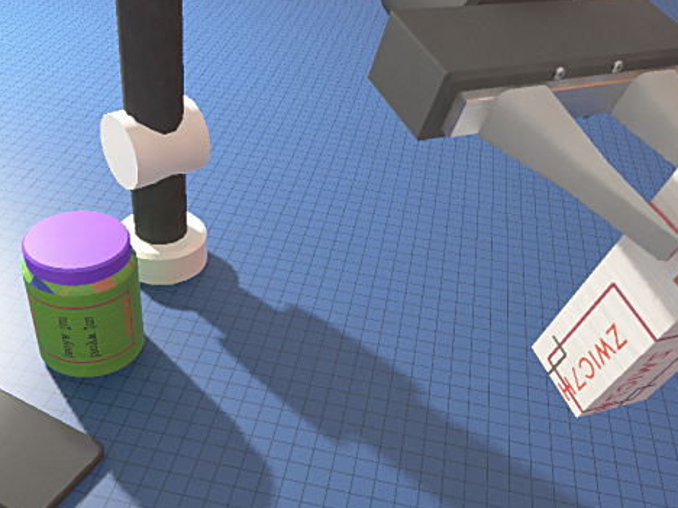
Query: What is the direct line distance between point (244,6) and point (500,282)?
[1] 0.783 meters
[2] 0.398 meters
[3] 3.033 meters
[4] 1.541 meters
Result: 1
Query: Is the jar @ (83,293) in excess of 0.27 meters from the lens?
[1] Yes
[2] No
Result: 1
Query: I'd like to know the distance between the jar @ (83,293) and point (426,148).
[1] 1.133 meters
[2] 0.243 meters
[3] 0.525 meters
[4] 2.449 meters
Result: 3
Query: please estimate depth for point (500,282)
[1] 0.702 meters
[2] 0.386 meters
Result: 1
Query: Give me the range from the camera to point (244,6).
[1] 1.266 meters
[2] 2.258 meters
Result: 1
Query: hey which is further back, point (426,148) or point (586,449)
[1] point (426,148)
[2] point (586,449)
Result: 1
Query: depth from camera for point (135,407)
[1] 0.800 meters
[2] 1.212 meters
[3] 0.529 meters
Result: 3
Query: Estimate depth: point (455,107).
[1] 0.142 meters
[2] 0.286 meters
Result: 2
